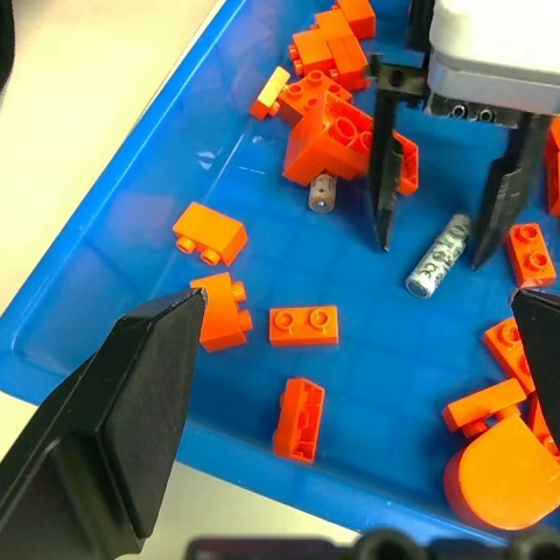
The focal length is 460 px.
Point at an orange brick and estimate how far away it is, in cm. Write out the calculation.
Position in the image: (533, 267)
Endpoints: (519, 225), (539, 285)
Span in pixels = sqrt((539 - 519)^2 + (285 - 225)^2) = 63 px
Physical span ≈ 2.9 cm
Depth = focal length * physical span / span in pixels = 460 * 2.9 / 63 = 21.2 cm
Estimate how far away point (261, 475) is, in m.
0.127
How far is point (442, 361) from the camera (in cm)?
19.6
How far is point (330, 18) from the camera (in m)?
0.284
